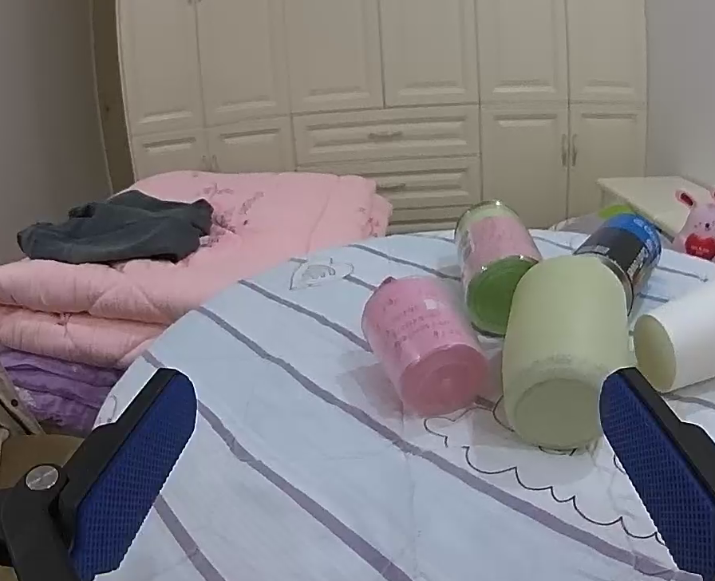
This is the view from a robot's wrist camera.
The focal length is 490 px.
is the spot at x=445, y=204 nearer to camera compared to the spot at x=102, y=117 Yes.
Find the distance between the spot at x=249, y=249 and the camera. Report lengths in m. Roughly 1.04 m.
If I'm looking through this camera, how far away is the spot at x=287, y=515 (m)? Roughly 0.22 m.
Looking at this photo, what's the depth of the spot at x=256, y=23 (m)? Roughly 1.80 m.
